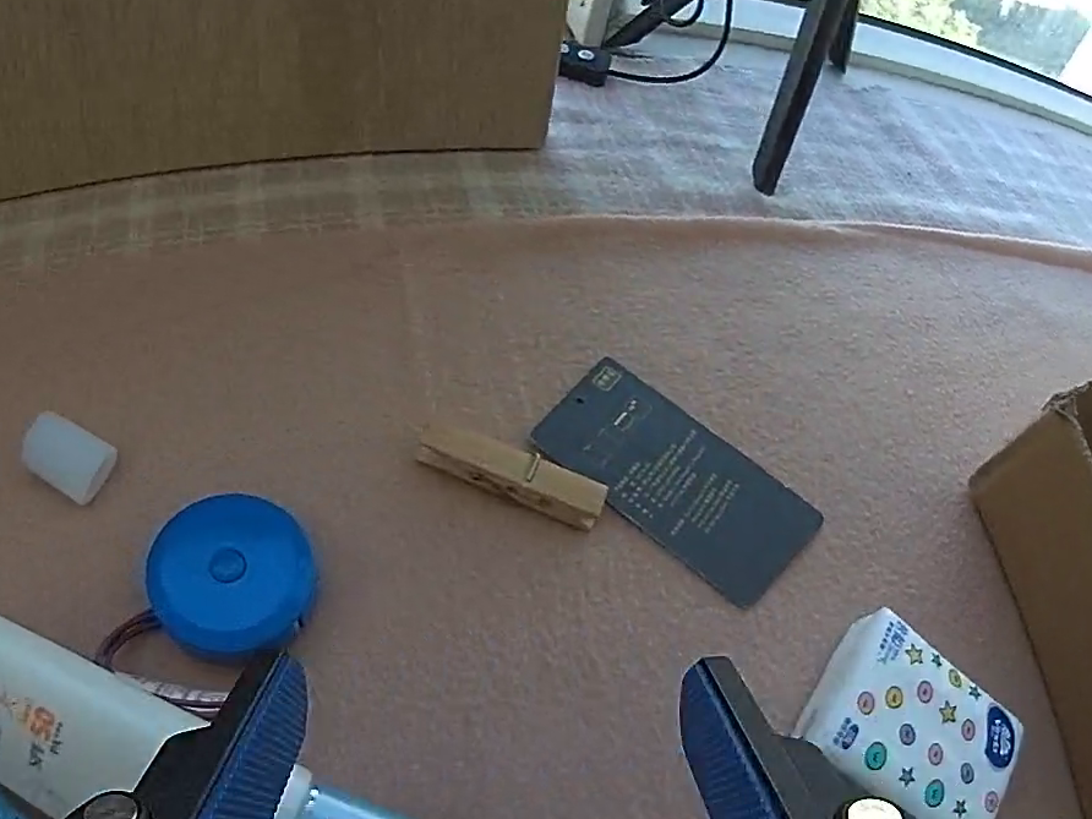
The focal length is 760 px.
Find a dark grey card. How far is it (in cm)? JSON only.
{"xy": [672, 481], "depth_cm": 24.3}
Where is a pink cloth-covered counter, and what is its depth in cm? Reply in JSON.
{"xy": [550, 314], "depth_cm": 27.1}
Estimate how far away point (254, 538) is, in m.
0.200
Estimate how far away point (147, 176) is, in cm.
28.2
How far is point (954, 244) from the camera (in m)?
0.345
